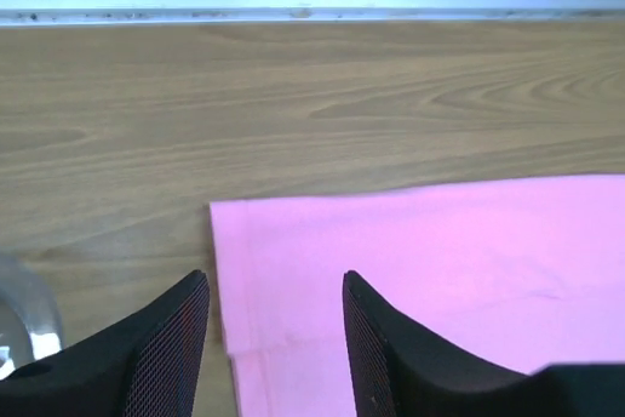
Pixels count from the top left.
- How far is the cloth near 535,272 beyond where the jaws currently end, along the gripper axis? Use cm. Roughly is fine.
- Close to 12 centimetres.
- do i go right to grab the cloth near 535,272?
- Yes
